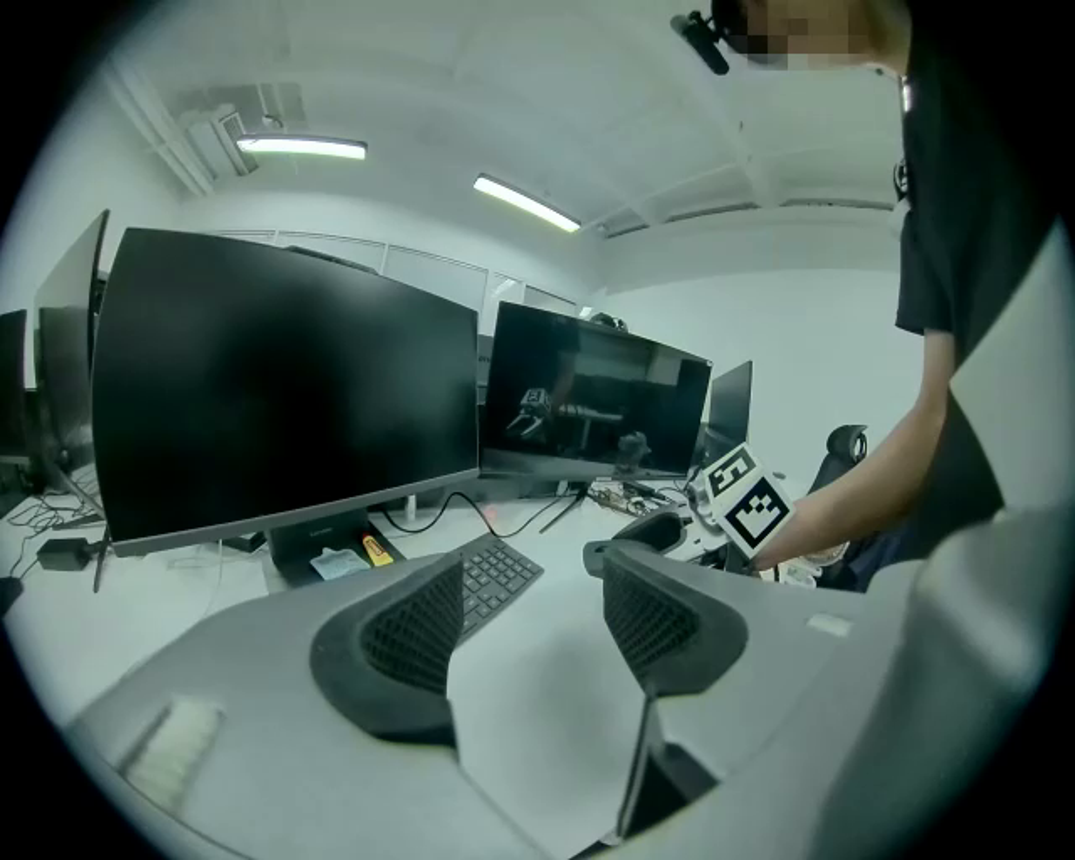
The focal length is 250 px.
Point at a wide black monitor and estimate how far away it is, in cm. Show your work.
Pixel: (583, 402)
Edge pixels: (584, 479), (606, 328)
Apparent size = sqrt((606 - 584)**2 + (479 - 328)**2) = 153 px
Physical size ~ 35.8 cm
Distance from the camera = focal length * physical size / apparent size = 250 * 35.8 / 153 = 58.5 cm
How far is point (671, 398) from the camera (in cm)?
62.8
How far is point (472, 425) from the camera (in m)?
0.470
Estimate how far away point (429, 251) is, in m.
2.353
